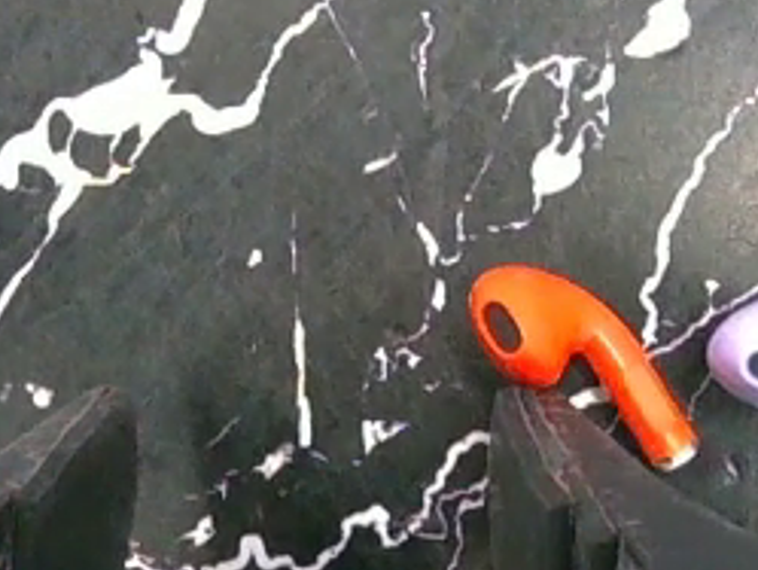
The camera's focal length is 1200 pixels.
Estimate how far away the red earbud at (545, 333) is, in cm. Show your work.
True size ≈ 3.0 cm
Opposite edges: (471, 289), (683, 415)
Size in pixels = √((683 - 471)² + (415 - 289)²) = 247 px
Depth = focal length · true size / size in pixels = 1200 · 3.0 / 247 = 14.6 cm
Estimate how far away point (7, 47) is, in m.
0.181
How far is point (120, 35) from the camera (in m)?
0.175
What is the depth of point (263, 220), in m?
0.167
